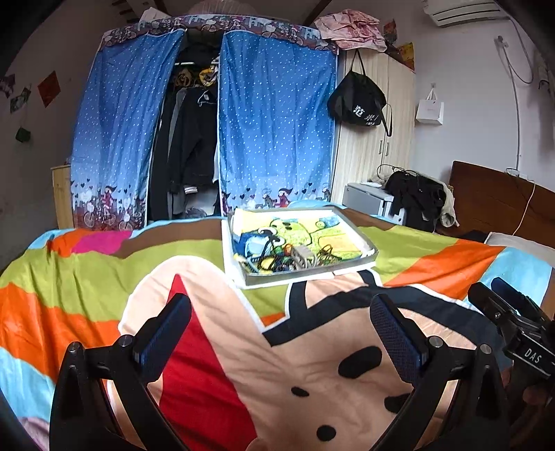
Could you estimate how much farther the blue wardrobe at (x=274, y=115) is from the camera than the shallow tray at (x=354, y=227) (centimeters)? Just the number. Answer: 43.4
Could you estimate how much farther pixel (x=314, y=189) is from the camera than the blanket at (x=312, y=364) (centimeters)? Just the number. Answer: 85.9
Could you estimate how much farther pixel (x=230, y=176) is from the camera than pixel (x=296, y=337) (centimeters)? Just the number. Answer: 71.4
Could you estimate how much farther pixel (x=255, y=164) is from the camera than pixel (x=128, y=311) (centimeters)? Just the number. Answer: 81.3
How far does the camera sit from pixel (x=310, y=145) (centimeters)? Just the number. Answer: 108.7
